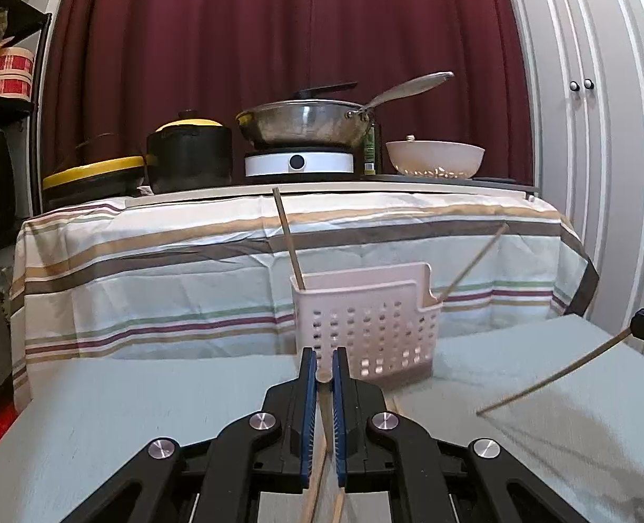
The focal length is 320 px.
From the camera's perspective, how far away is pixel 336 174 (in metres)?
0.676

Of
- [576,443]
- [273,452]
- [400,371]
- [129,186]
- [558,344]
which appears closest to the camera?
[273,452]

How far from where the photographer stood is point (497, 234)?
1.857 feet

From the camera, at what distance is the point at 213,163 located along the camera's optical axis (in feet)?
2.293

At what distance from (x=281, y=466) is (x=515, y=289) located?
0.677m

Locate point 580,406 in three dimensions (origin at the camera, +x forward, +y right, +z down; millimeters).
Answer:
(289, 336, 183)

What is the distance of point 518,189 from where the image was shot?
66.2 centimetres

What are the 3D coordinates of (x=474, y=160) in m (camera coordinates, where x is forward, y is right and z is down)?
(0.640, 0.336, -0.227)

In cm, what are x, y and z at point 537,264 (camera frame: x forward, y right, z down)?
(58.0, 45.7, 0.0)

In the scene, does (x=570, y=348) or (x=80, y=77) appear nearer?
(x=570, y=348)

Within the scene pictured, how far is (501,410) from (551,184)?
40.04 inches

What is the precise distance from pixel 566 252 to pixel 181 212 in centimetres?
80.4

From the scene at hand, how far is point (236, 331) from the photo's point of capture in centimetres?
56.9

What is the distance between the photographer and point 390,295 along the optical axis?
14.06 inches

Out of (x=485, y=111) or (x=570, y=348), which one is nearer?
(x=570, y=348)

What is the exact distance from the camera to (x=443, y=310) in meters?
0.599

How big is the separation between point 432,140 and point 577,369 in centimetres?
91.6

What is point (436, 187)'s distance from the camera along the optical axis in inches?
24.78

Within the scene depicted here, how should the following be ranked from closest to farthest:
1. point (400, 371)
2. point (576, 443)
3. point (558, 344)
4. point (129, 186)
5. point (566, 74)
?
point (576, 443) → point (400, 371) → point (558, 344) → point (129, 186) → point (566, 74)

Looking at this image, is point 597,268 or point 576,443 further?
point 597,268

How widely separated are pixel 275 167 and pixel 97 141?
762mm

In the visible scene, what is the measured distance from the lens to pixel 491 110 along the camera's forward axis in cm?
91.4

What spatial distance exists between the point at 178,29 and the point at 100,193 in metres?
0.700
